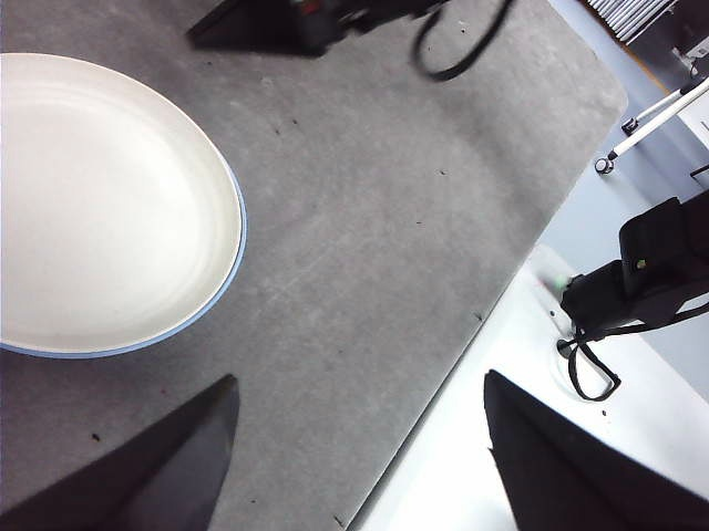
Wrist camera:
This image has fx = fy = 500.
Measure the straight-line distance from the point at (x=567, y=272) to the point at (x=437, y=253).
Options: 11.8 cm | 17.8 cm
17.8 cm
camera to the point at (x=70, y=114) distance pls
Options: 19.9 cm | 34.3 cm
34.3 cm
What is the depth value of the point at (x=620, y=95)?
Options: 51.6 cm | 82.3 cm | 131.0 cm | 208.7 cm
82.3 cm
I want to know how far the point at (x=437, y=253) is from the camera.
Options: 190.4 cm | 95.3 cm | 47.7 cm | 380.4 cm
47.7 cm
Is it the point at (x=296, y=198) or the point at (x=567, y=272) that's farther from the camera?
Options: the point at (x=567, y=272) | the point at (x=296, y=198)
the point at (x=567, y=272)
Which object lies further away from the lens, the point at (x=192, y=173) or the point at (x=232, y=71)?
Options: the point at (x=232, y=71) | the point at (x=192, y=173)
the point at (x=232, y=71)
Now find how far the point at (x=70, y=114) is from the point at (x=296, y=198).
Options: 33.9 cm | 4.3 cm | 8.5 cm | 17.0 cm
17.0 cm
